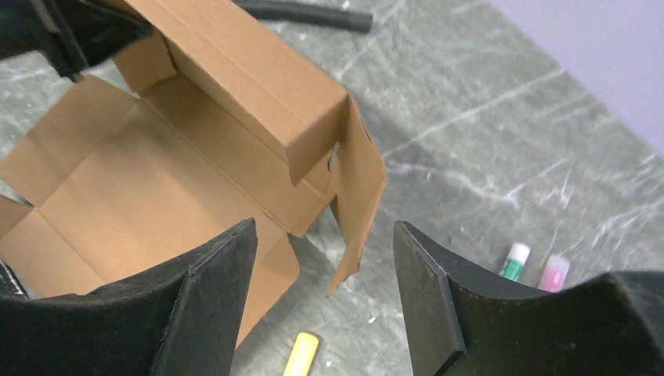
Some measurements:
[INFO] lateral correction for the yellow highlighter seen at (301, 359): left
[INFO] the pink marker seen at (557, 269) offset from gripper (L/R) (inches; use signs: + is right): 10.4
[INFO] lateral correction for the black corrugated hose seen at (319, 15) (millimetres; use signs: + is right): -22
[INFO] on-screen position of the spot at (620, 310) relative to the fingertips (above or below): below
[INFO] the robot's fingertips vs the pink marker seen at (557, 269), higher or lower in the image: higher
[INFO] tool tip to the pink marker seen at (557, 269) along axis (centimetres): 10.1
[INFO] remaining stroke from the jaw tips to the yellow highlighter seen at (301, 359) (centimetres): 1.0
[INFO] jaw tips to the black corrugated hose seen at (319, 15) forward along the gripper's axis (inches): 15.4
